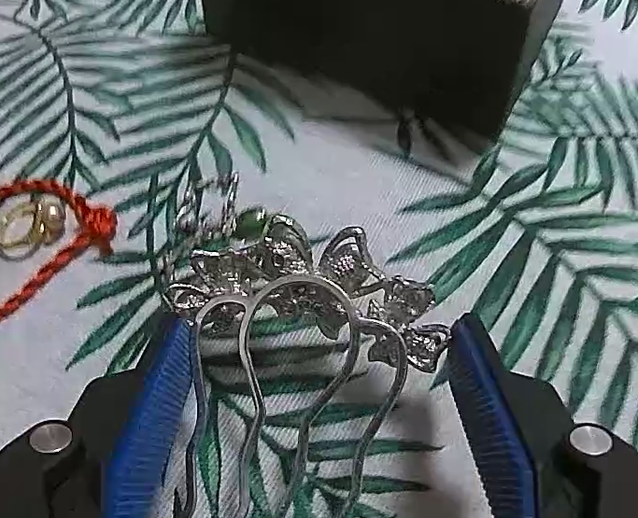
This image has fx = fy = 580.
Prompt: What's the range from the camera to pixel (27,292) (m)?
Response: 0.157 m from the camera.

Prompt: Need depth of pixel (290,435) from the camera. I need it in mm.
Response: Maybe 136 mm.

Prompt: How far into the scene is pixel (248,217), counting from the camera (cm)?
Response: 17.3 cm or so.

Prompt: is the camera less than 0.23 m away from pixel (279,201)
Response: Yes.

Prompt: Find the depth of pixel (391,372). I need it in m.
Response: Somewhere near 0.146 m.

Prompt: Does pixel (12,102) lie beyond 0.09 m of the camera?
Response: Yes.

